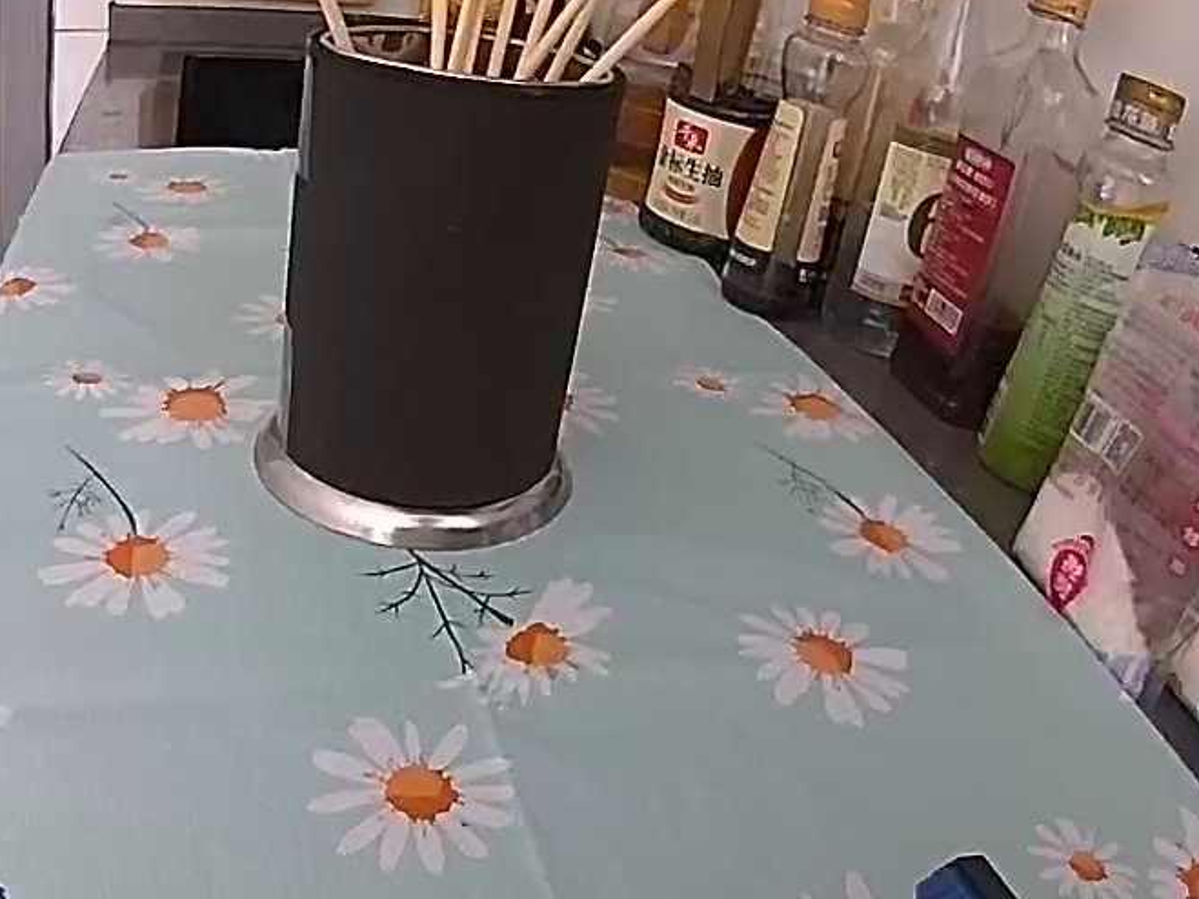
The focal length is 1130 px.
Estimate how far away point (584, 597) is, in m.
0.381
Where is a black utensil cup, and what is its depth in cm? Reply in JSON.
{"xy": [446, 208], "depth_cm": 33.2}
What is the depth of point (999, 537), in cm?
46.1
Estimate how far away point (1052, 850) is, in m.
0.304
